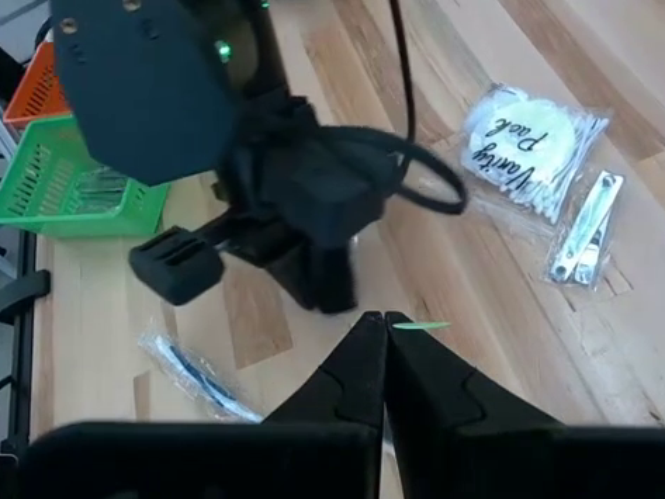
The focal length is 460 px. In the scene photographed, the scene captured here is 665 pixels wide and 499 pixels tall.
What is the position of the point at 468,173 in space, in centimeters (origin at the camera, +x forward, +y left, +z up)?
(33.9, -10.2, 5.6)

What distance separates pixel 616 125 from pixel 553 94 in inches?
2.06

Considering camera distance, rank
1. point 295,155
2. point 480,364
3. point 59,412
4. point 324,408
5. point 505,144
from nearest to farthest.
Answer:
point 324,408
point 295,155
point 480,364
point 505,144
point 59,412

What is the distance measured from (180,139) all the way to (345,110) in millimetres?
261

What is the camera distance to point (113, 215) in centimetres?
36.7

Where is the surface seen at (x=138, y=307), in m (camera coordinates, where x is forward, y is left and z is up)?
(0.385, 0.163, -0.049)

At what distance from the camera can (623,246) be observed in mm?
288

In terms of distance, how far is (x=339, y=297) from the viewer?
0.32 metres

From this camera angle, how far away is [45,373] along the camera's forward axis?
386 mm

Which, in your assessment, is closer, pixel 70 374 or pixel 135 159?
pixel 135 159

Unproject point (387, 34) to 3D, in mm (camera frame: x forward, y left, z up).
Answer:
(430, -52, 203)

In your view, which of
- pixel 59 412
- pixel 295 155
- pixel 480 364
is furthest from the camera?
pixel 59 412

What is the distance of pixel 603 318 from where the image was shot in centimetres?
27.4

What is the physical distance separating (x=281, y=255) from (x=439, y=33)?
0.27m

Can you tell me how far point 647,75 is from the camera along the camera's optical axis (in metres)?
0.33

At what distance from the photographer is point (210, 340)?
351 millimetres

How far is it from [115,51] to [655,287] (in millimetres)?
308

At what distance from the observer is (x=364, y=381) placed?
7.0 cm

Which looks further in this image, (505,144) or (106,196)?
(106,196)

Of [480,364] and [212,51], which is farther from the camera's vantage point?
[480,364]

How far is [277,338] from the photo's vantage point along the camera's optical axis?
33.5 centimetres

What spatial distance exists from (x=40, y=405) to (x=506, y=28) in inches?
19.78

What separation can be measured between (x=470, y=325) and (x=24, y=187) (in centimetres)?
41.8
